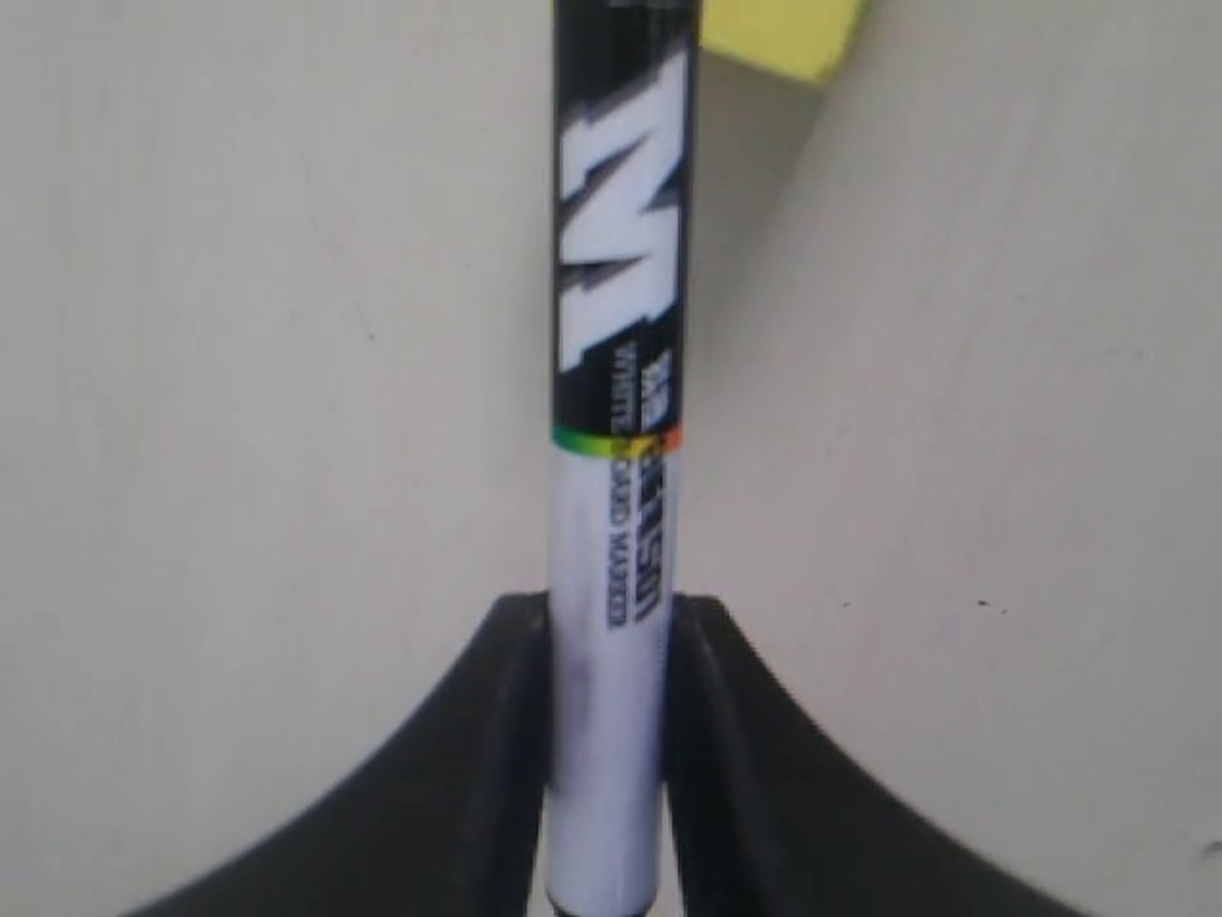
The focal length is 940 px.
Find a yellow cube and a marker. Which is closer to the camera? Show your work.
Yellow cube: pixel (795, 39), depth: about 17.3 cm
Marker: pixel (625, 52), depth: about 8.5 cm
Compare the depths: 8.5 < 17.3
Answer: marker
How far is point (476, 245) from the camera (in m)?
0.254
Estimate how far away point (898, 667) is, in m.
0.265
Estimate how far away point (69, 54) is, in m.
0.266
